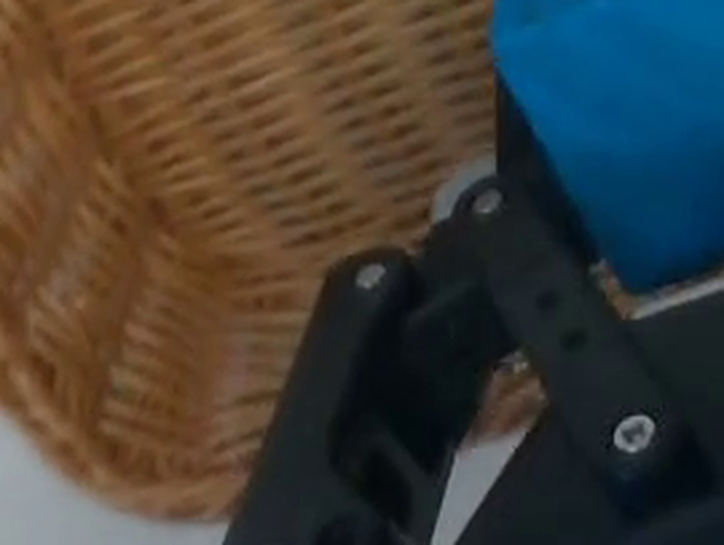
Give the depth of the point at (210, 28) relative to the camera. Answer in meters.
0.36 meters

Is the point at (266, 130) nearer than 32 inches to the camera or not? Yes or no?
yes

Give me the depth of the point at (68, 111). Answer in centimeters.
37 centimeters

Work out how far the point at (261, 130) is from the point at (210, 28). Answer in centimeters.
3 centimeters

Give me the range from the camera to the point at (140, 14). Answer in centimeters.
36 centimeters

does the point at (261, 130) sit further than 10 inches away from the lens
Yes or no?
yes

